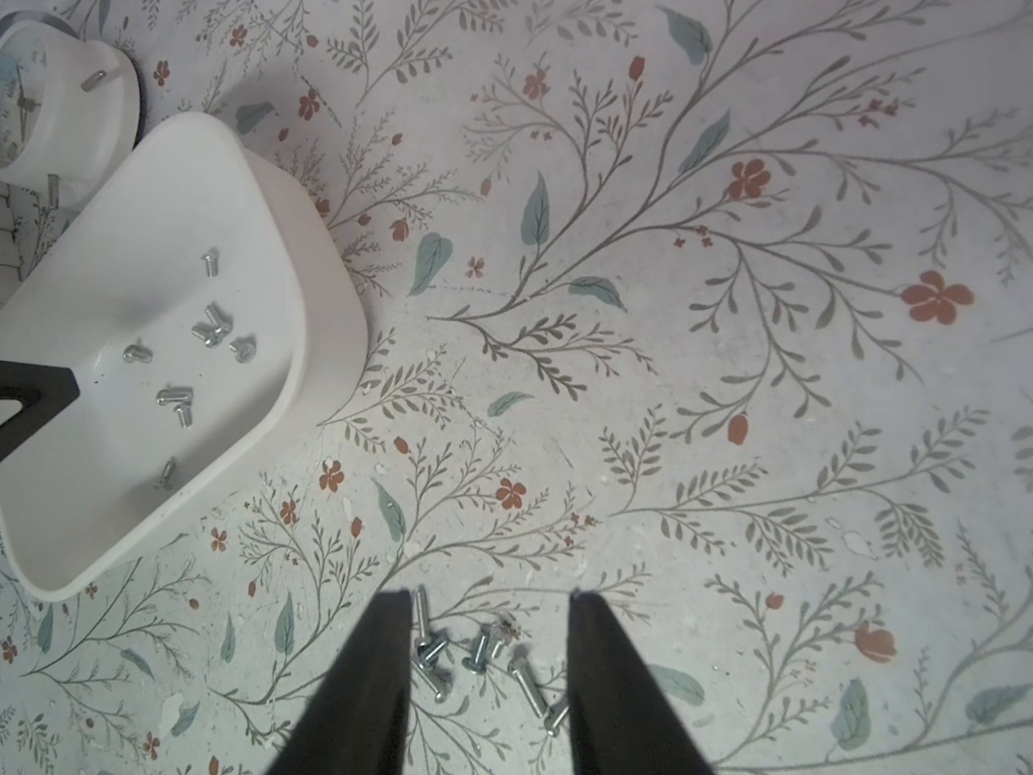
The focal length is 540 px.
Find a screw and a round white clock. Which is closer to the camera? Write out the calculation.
Screw: pixel (521, 661), depth ≈ 24.0 cm
Round white clock: pixel (52, 118), depth ≈ 33.8 cm
Depths: 24.0 < 33.8
Answer: screw
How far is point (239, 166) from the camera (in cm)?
24.7
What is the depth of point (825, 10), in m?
0.212
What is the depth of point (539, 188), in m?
0.257
